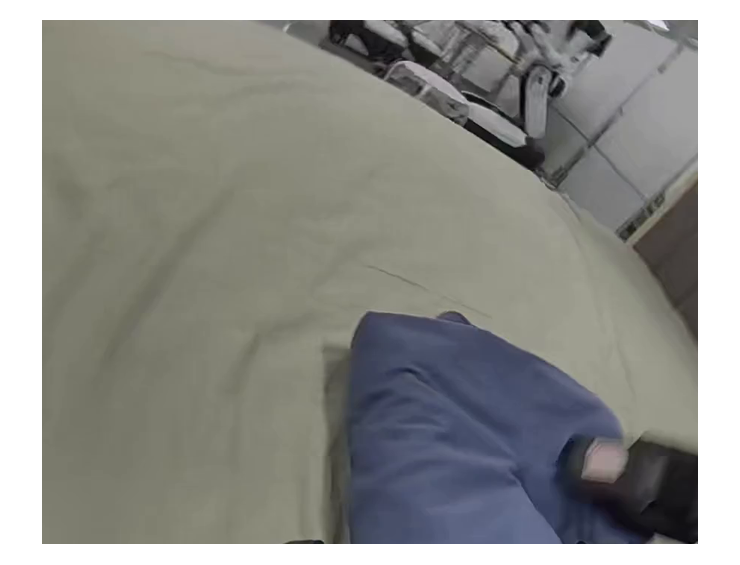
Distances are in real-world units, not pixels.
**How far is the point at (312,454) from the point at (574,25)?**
280.4 cm

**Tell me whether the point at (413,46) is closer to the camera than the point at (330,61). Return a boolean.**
false

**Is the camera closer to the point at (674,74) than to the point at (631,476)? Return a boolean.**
false

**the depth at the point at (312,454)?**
21.1 cm

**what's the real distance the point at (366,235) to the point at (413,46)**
482.2 cm

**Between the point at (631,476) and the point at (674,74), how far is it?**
379.1 cm

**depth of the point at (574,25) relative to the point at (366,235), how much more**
170.7 cm

